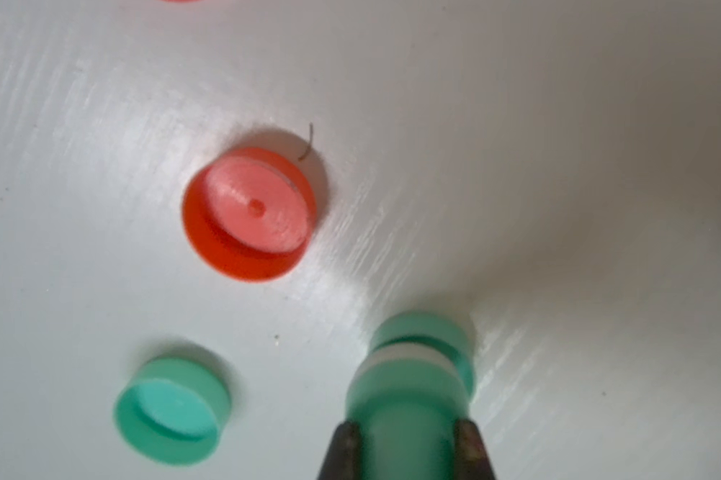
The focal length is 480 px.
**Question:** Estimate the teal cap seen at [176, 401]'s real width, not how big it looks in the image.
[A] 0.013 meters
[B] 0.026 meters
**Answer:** [B]

